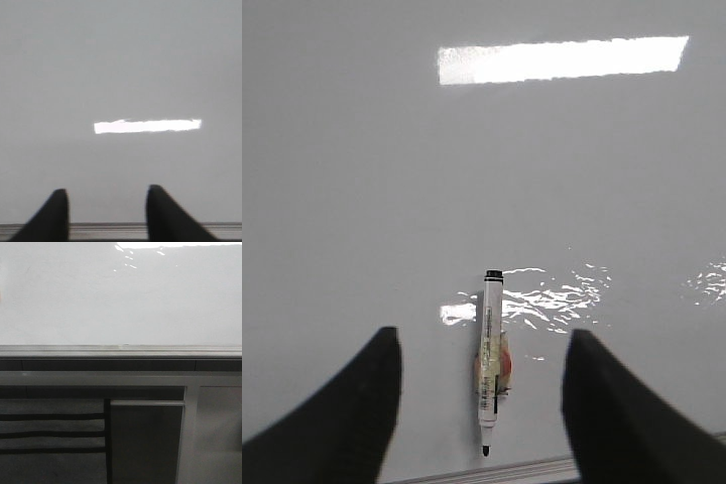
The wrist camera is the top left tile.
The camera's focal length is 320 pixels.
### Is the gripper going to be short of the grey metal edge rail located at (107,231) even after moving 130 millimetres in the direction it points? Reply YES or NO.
YES

